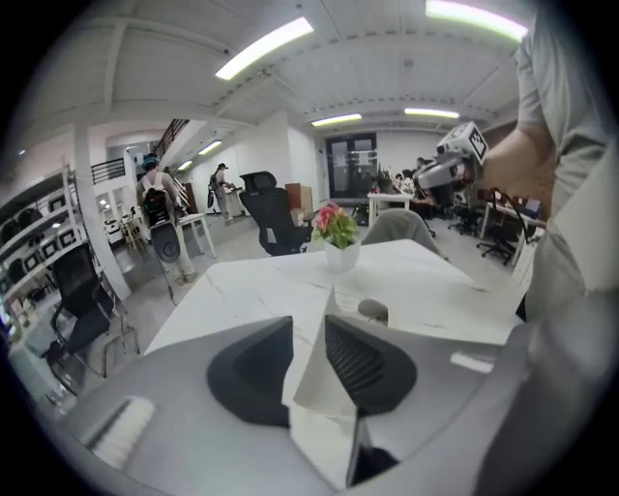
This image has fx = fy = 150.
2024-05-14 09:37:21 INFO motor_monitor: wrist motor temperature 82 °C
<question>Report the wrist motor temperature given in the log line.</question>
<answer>The wrist motor temperature is 82 °C.</answer>
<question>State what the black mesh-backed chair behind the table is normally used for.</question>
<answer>It is normally used for sitting on, such as while working at a desk.</answer>
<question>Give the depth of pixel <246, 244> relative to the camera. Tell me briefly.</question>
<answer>About 8.9 feet.</answer>
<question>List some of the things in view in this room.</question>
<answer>In view are a white table, a potted plant with flowers, several chairs, shelves, ceiling lights and a few people.</answer>
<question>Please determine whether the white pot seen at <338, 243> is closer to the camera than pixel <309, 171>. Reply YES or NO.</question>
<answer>YES</answer>
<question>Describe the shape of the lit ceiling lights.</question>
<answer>The ceiling lights are long, narrow rectangles.</answer>
